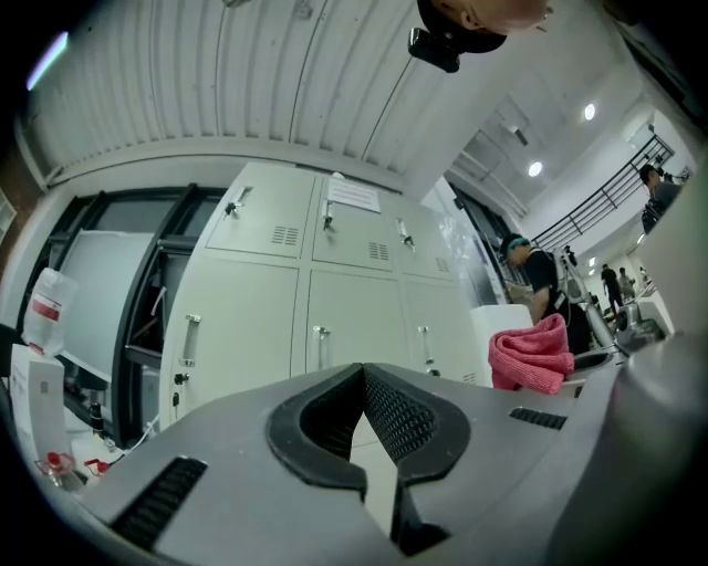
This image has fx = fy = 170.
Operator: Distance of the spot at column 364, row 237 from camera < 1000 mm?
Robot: Yes
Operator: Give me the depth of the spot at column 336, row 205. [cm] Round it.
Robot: Around 57 cm
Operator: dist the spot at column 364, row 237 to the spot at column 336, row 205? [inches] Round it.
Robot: Around 6 in
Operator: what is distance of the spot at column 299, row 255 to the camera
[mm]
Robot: Around 431 mm
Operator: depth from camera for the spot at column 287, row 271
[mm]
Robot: Around 400 mm
